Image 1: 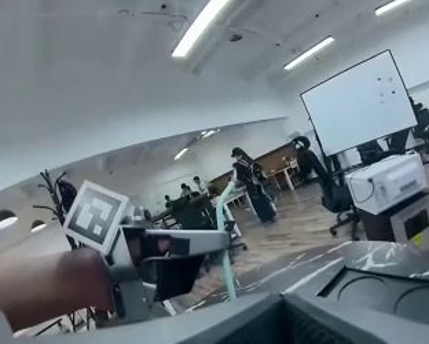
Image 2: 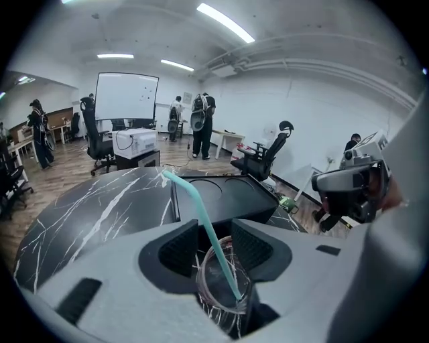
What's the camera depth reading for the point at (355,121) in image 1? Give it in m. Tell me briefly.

Roughly 2.01 m from the viewpoint.

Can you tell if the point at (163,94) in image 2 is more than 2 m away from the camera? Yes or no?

Yes.

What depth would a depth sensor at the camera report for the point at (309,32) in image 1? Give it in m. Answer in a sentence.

The camera is 3.72 m from the point at (309,32) in image 1.

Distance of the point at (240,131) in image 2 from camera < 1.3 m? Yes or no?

No.

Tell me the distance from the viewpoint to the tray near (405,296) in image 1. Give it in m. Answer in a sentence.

The tray near (405,296) in image 1 sits about 0.18 m away.

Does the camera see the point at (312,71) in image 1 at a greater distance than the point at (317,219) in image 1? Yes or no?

Yes.

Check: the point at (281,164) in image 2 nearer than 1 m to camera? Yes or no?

No.

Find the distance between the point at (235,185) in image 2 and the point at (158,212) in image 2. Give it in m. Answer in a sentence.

I'd say 0.21 m.

